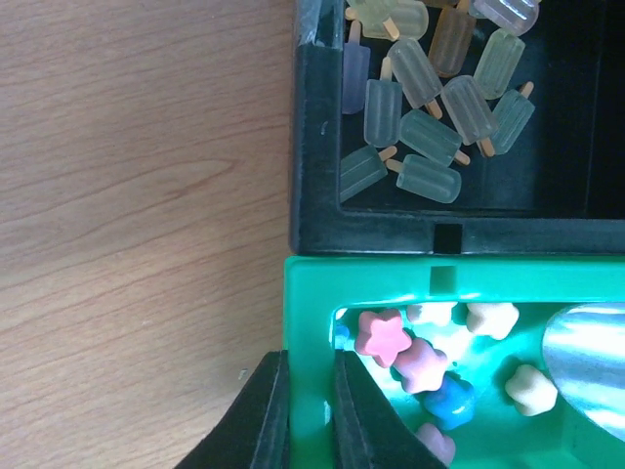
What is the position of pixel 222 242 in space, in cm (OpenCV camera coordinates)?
(-3.7, 0.3, 16.2)

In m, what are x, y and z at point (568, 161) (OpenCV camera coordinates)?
(0.121, -0.035, 0.175)

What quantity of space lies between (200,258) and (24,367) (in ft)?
0.274

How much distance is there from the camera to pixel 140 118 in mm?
151

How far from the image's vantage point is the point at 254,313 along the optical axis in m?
0.167

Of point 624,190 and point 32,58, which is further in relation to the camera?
point 624,190

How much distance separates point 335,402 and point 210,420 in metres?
0.114

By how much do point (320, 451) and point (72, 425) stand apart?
133 mm

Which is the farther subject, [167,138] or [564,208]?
[564,208]

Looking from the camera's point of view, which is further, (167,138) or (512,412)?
(512,412)

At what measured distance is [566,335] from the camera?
139mm

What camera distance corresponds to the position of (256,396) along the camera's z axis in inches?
2.66

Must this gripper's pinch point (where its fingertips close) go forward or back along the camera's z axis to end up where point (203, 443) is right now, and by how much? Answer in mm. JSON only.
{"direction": "back", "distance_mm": 41}

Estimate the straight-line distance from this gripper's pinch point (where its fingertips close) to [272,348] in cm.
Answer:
7.9

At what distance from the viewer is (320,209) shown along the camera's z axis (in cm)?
8.0

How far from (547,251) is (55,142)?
0.561 feet

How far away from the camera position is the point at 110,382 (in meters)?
0.160

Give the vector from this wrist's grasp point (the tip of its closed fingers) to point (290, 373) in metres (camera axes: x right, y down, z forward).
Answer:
(-0.005, -0.006, -0.015)

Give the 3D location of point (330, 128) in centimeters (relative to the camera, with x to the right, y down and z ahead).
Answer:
(0.5, -2.2, 7.9)

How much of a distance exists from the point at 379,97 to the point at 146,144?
0.095 m

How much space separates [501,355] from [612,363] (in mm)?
48

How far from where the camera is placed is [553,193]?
0.573ft

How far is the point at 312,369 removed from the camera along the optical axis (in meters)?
0.081

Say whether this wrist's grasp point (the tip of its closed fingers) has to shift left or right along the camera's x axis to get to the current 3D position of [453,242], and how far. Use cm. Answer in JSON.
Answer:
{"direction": "right", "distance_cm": 3.2}

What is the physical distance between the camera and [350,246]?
0.081m
